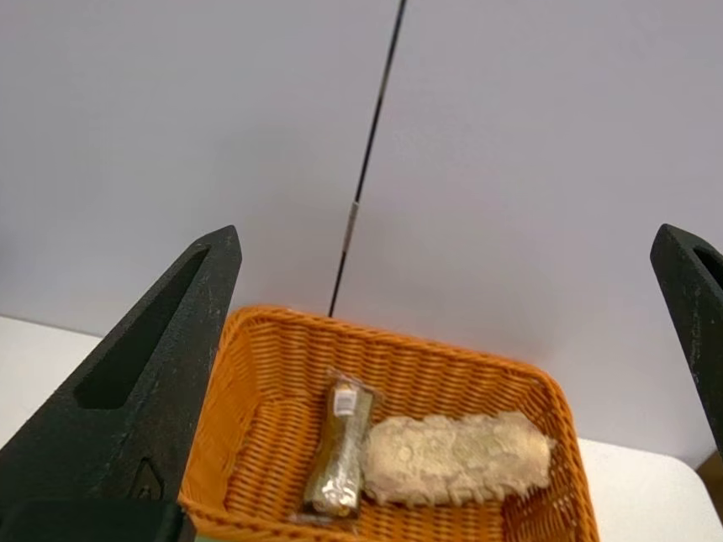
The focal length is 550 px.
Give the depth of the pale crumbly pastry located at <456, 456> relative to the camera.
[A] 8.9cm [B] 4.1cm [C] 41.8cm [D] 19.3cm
C
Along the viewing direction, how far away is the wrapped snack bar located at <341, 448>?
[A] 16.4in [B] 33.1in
A
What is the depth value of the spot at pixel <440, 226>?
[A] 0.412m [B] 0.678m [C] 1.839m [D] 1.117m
A
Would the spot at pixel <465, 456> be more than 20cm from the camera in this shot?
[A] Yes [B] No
A
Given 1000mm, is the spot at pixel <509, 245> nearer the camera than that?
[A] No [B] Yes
B
